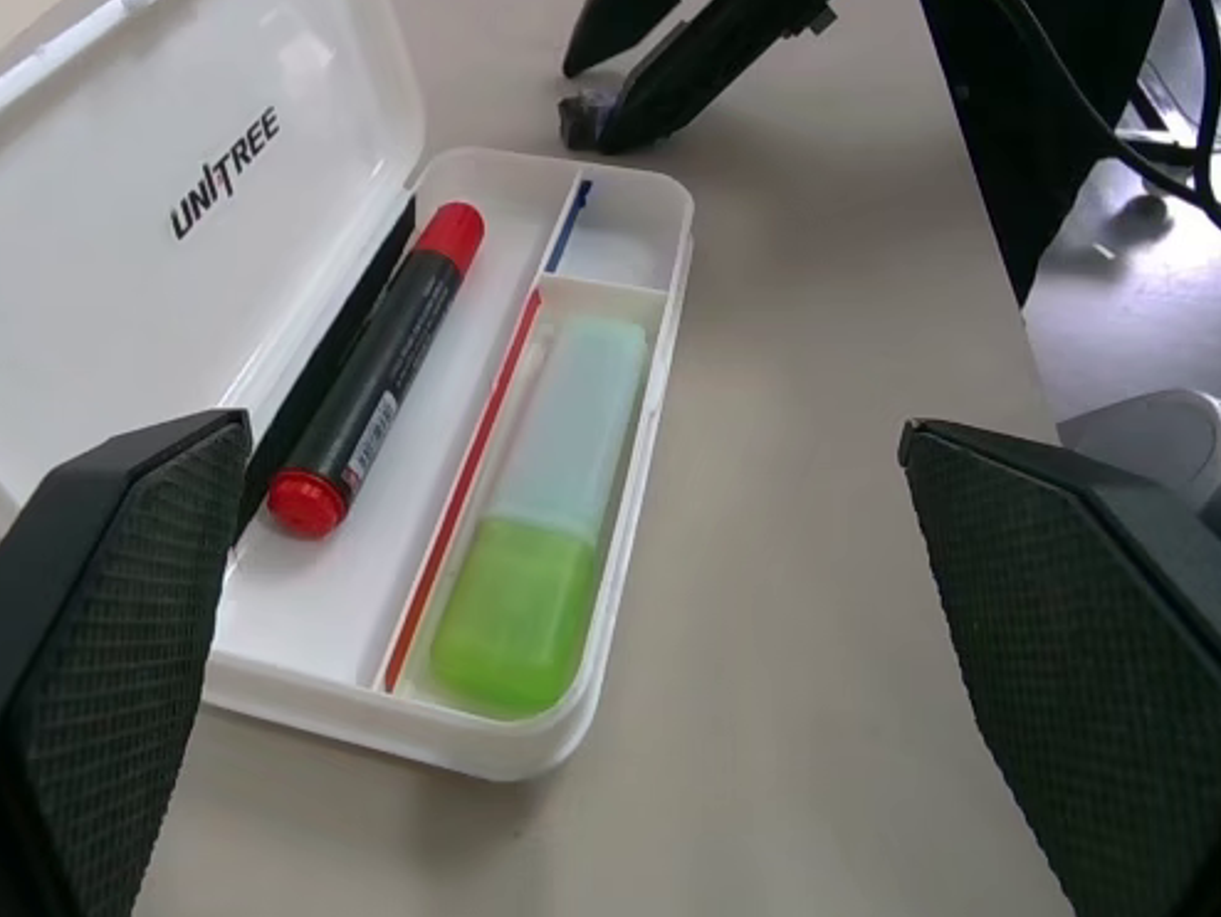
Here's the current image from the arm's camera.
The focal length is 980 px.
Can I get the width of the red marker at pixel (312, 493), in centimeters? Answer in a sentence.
It measures about 1.7 cm.
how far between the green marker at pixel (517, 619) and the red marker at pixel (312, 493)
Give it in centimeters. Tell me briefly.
Roughly 5.3 cm.
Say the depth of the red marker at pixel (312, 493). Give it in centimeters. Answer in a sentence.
That's 21.3 cm.
